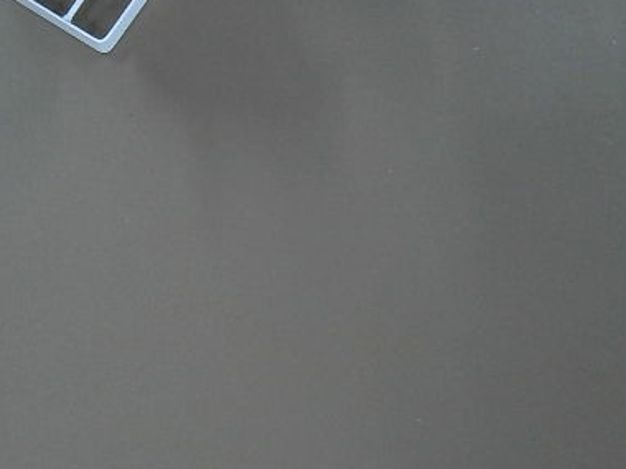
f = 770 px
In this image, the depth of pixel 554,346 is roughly 427 millimeters.
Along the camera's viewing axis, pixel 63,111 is 429 millimeters out.
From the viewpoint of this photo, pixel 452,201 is 439 millimeters away.
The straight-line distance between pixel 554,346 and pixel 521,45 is 178 millimeters.
